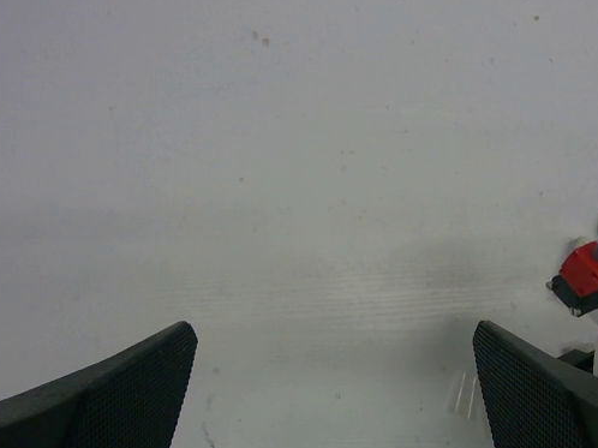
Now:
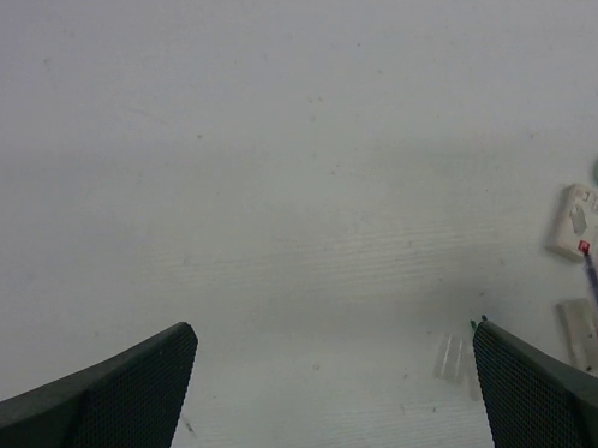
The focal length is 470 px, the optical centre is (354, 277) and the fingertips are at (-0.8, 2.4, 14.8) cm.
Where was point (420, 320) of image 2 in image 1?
[435, 356]
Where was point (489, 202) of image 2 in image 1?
[501, 250]
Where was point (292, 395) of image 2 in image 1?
[312, 422]
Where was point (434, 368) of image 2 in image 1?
[449, 404]
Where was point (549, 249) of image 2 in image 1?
[557, 295]
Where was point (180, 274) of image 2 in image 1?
[215, 302]
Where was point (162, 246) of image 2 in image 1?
[200, 276]
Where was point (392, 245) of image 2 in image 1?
[411, 285]
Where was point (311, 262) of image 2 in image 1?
[336, 297]
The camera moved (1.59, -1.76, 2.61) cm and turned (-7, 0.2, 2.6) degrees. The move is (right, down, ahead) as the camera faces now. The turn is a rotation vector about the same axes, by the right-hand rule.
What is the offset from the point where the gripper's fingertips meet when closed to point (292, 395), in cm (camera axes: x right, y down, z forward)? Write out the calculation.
Same point in image 1: (312, 422)
Lens distortion: small
Without the rotation = (312, 422) rotated by (7, -0.2, -2.6) degrees = (317, 363)
Disparity in y = 363 − 395 = -32 px
Pixels from centre = 363 − 277 = 86 px
Depth = (focal length × move down − pixels from centre × move ahead) ÷ disparity = (470 × (-1.76) − 86 × 2.61) ÷ (-32) = (-827.2 − 224.46) ÷ (-32) = -1051.66 ÷ (-32) = 32.9 cm
Right of the camera = (x − centre x) × depth ÷ focal length = (292 − 354) × 32.9 ÷ 470 = -4.3 cm
Down from the camera = (y − centre y) × depth ÷ focal length = (395 − 277) × 32.9 ÷ 470 = 8.3 cm
Offset = (right, down, depth) − fingertips = (-4.3, 8.3, 32.9) − (-0.8, 2.4, 14.8) = (-3.5, 5.9, 18.1) cm
Between the fingers? no
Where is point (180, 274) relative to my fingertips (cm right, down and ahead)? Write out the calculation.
Same point in image 1: (215, 302)
Lens distortion: small
Without the rotation = (215, 302) rotated by (7, -0.2, -2.6) degrees = (213, 251)
Disparity in x = 213 − 180 = 33 px
Pixels from centre = 213 − 354 = -141 px
Depth = (focal length × move right − pixels from centre × move ahead) ÷ disparity = (470 × 1.59 − (-141) × 2.61) ÷ 33 = (747.3 − (-368.01)) ÷ 33 = 1115.31 ÷ 33 = 33.8 cm
Right of the camera = (x − centre x) × depth ÷ focal length = (180 − 354) × 33.8 ÷ 470 = -12.5 cm
Down from the camera = (y − centre y) × depth ÷ focal length = (274 − 277) × 33.8 ÷ 470 = -0.2 cm
Offset = (right, down, depth) − fingertips = (-12.5, -0.2, 33.8) − (-0.8, 2.4, 14.8) = (-11.7, -2.6, 19.0) cm
Between the fingers? no
